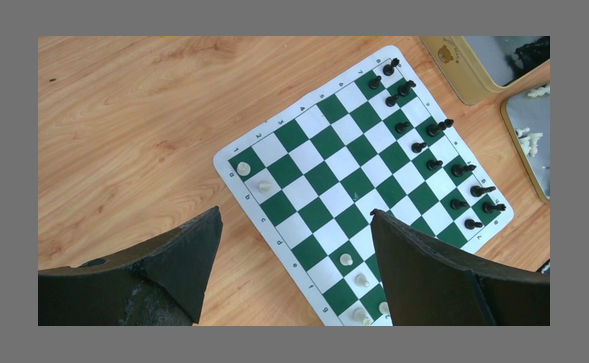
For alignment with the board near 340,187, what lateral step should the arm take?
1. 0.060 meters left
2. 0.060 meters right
2
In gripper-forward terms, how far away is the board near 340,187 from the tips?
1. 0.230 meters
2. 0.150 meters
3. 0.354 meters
2
